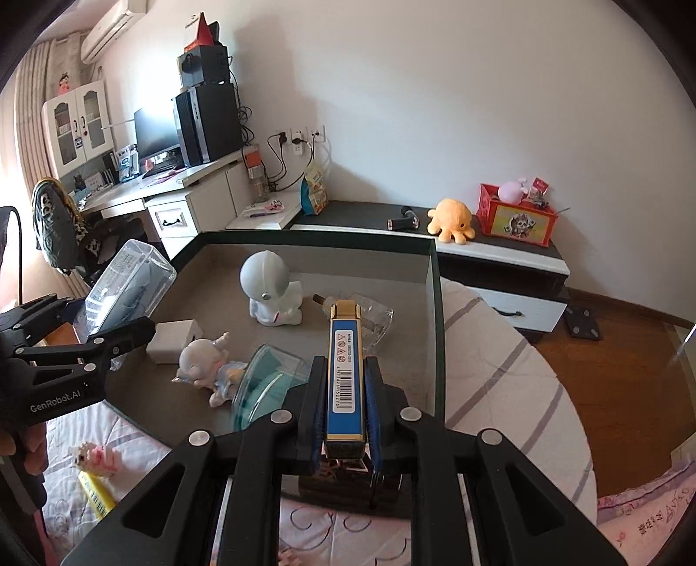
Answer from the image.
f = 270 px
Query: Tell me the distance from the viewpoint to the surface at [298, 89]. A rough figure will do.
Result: 0.94 metres
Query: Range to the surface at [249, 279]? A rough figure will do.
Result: 0.21 metres
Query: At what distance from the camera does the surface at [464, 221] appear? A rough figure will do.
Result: 0.89 metres
